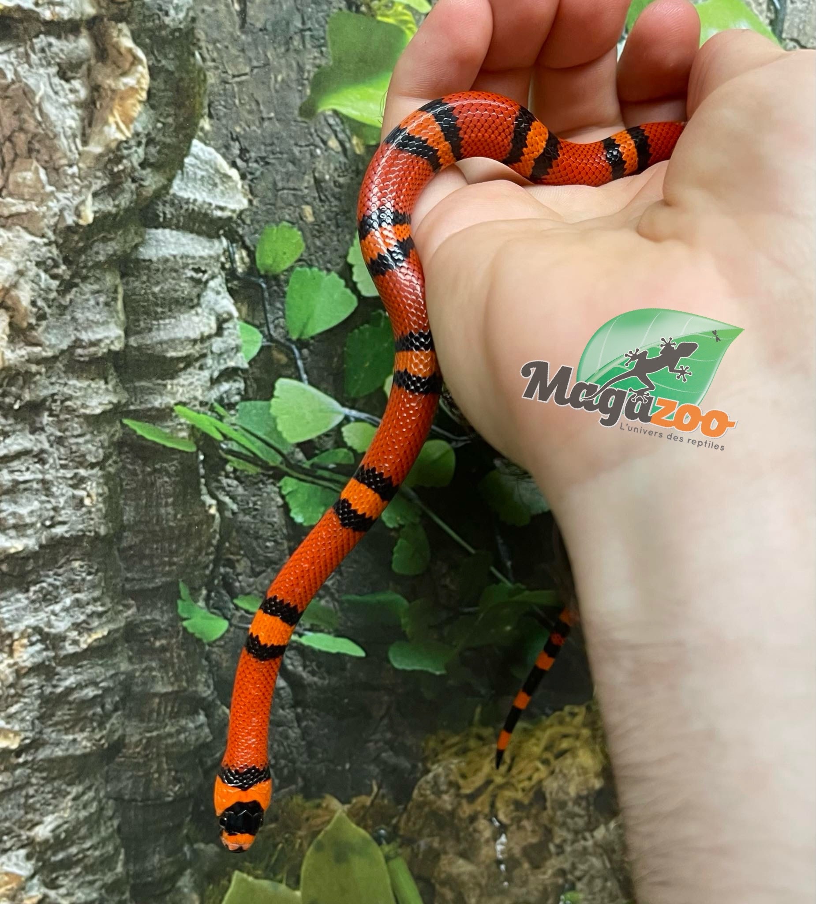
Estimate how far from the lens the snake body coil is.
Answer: 16 cm
